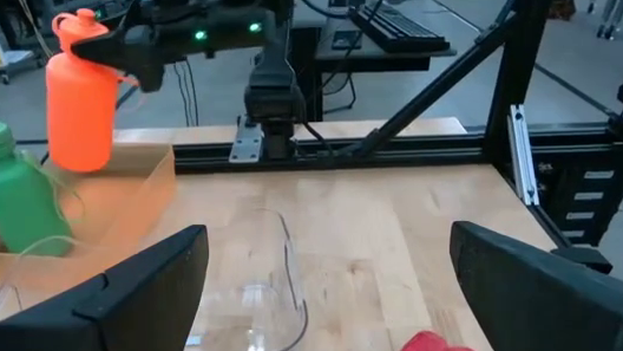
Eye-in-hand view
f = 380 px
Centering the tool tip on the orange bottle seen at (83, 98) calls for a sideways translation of 0.238 metres to the left.
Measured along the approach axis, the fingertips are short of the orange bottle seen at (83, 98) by 0.315 metres.
